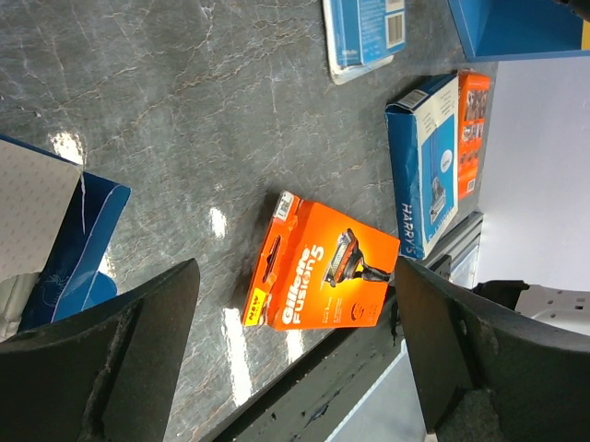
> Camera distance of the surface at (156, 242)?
About 203mm.
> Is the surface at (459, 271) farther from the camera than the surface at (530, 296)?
Yes.
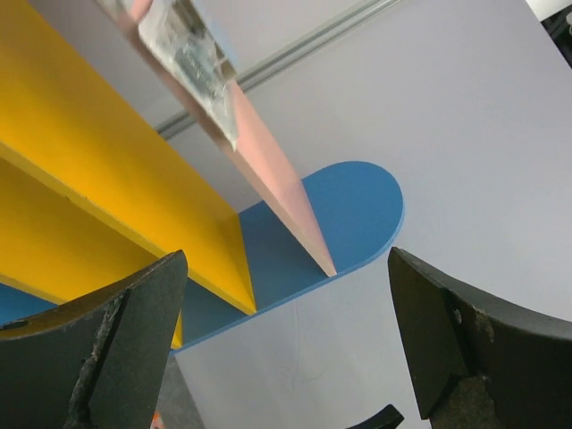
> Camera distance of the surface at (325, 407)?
About 702mm.
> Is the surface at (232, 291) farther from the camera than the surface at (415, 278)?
Yes.
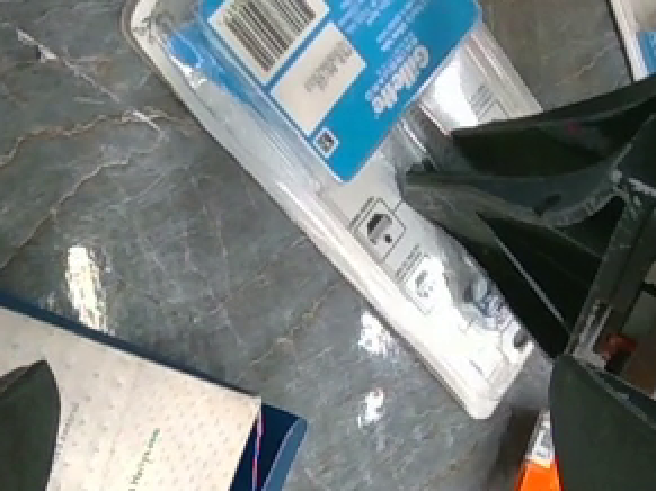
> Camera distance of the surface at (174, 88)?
About 258mm.
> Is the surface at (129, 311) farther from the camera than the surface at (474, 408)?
No.
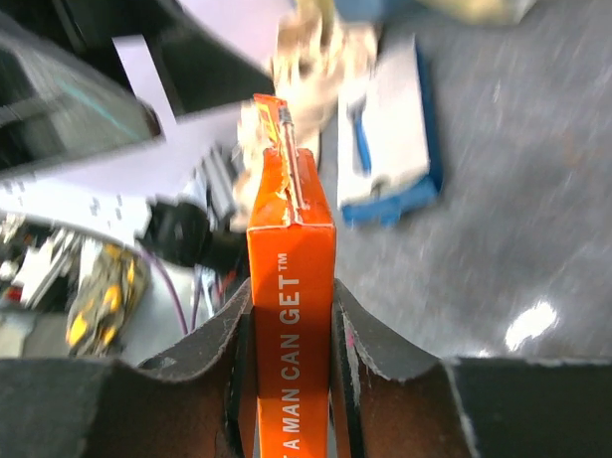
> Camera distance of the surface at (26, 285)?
About 1276mm.
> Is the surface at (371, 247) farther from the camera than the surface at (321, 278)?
Yes.
